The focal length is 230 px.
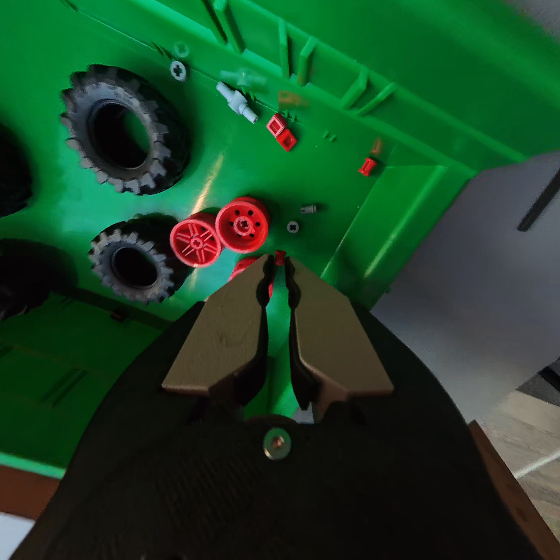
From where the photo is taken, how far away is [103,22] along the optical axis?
0.114 meters

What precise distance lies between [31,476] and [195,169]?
13.71 inches

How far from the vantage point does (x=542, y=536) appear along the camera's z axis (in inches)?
18.94

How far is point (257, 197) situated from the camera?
0.148 meters

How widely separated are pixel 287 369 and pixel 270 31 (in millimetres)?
168

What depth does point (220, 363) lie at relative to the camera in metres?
0.071

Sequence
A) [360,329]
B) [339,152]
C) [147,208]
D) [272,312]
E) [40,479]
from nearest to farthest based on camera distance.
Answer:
1. [360,329]
2. [339,152]
3. [147,208]
4. [272,312]
5. [40,479]

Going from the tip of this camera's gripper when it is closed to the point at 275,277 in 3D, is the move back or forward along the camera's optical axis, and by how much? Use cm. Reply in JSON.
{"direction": "forward", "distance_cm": 2.2}

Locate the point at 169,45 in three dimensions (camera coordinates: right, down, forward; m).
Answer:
(-0.048, -0.101, 0.101)

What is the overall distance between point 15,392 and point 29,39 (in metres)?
0.186

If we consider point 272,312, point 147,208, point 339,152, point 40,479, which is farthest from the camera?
point 40,479

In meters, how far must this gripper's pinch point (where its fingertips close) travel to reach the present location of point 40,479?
0.338

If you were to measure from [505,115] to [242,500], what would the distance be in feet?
0.317

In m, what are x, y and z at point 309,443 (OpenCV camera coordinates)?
(0.006, 0.035, 0.050)

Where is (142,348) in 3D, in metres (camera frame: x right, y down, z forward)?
(-0.104, 0.052, 0.177)

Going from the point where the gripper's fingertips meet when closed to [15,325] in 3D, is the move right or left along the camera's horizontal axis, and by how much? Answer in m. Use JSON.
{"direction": "left", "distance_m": 0.178}

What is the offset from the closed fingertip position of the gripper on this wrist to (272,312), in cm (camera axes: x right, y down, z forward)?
(-0.6, 4.1, 3.5)

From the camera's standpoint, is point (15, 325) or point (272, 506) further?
point (15, 325)

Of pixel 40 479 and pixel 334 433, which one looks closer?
pixel 334 433

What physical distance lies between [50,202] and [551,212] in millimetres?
320

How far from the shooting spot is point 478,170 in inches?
3.41

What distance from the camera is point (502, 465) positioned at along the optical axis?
59.1 cm

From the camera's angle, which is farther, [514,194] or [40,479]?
[40,479]

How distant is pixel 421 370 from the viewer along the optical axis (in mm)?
69

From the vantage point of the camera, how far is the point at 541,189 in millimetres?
139

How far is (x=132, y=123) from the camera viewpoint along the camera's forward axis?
5.16 inches

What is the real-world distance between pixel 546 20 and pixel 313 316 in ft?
0.566
